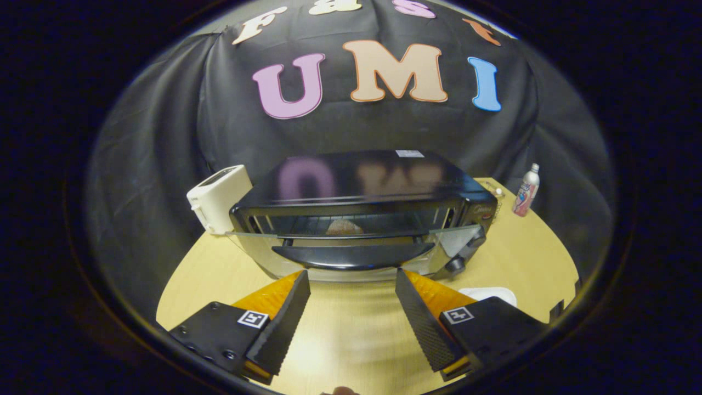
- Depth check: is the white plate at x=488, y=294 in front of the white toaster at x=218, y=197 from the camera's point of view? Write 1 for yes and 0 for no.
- 1
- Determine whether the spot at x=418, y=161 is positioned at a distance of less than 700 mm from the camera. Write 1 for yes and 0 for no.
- 1
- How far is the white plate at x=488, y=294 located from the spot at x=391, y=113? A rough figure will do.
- Around 652 mm, point to point.
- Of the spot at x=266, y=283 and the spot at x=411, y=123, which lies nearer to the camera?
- The spot at x=266, y=283 is closer to the camera.
